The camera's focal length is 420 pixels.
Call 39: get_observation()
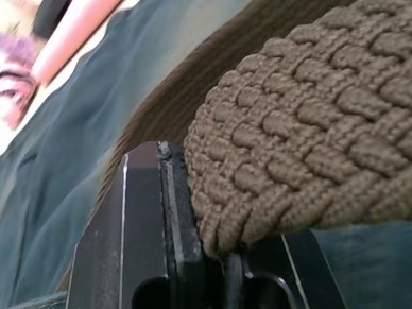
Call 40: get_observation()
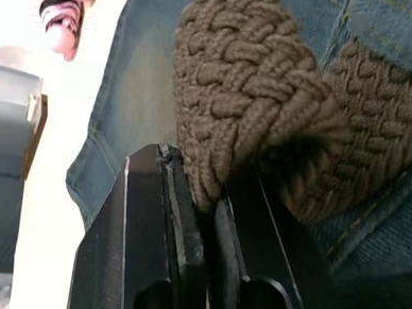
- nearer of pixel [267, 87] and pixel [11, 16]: pixel [267, 87]
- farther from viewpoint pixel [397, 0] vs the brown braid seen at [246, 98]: pixel [397, 0]
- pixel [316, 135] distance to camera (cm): 7.7
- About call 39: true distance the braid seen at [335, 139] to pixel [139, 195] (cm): 3.0
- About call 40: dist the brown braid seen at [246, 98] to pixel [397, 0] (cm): 5.6
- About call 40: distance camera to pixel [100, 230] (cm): 6.4
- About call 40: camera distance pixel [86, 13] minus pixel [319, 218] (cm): 47.8
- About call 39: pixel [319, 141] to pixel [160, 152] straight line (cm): 3.0
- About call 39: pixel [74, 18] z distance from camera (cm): 51.9
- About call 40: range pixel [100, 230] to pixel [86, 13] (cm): 58.5
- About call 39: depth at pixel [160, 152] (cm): 7.6
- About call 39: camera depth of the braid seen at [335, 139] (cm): 5.6
